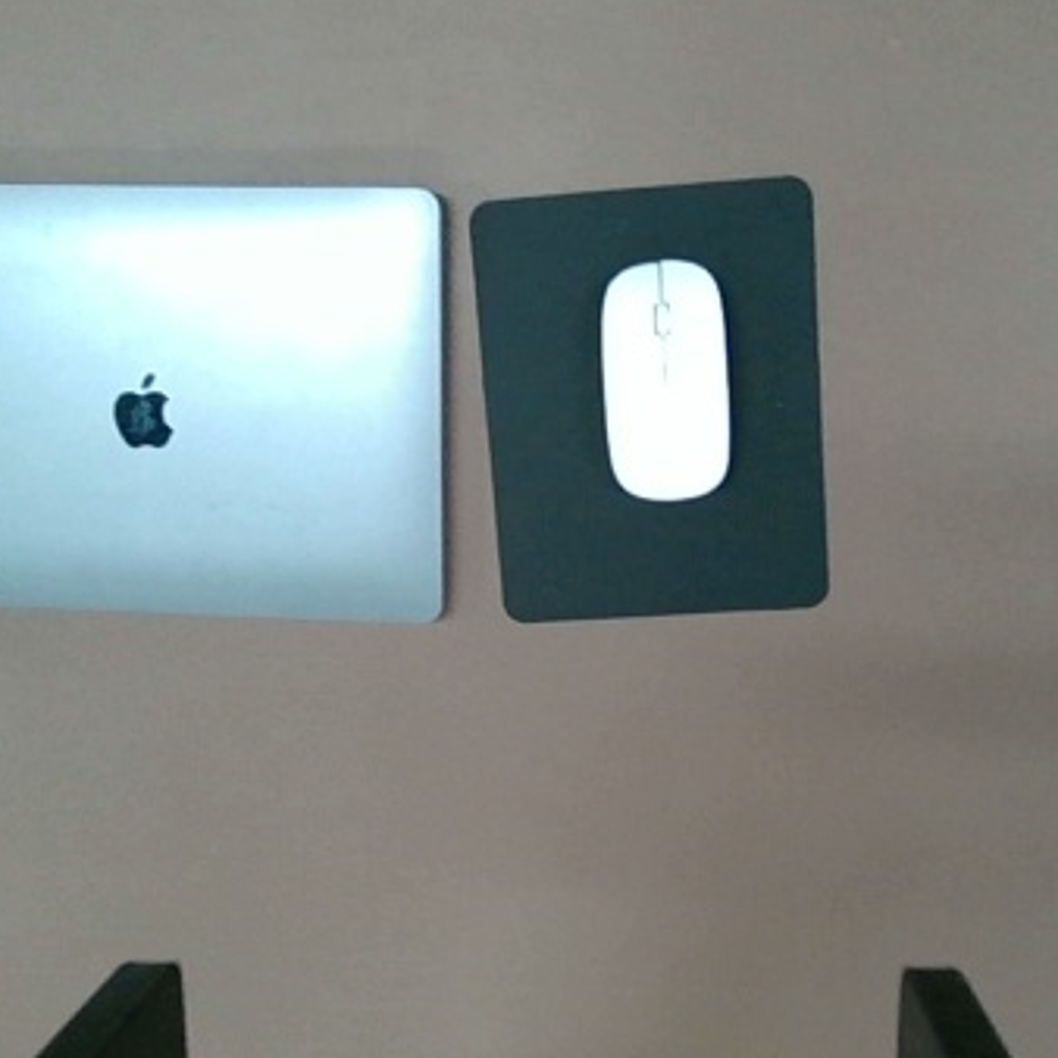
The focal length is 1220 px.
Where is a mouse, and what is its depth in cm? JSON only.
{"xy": [668, 380], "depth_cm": 57.8}
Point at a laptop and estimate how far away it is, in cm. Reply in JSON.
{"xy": [158, 405], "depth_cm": 60.2}
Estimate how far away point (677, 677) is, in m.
0.62
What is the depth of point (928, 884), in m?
0.64
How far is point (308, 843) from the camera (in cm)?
65.2
